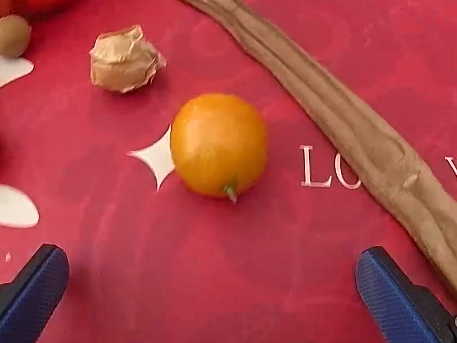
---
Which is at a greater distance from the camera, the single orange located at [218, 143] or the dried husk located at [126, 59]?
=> dried husk
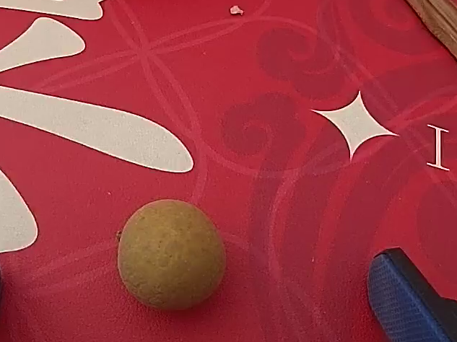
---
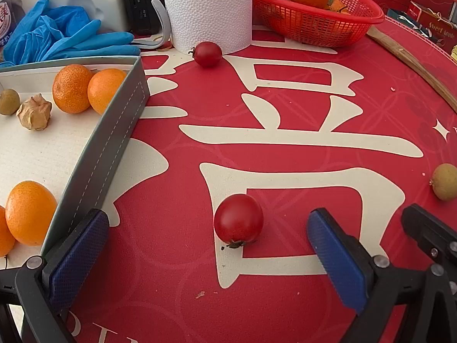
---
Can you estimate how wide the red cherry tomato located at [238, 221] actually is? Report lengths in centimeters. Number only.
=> 2.3
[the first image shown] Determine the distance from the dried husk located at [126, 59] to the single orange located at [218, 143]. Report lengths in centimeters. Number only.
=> 6.0
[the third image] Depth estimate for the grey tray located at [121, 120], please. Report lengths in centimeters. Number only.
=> 13.3
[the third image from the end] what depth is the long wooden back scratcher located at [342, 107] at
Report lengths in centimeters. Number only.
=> 13.9
